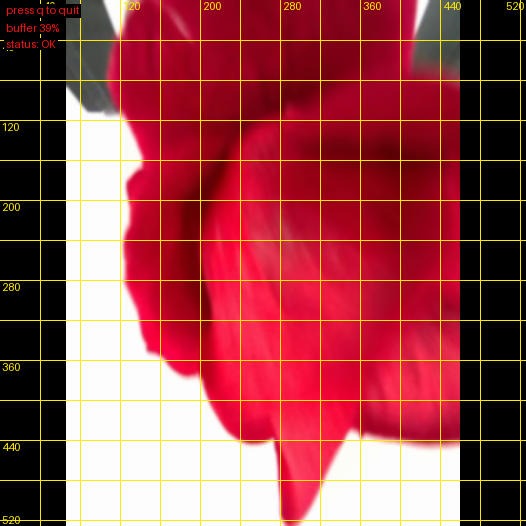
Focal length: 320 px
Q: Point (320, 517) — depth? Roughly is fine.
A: About 3 inches
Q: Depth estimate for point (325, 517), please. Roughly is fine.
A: About 3 inches
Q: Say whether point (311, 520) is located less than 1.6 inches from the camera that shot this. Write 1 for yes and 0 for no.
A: 0
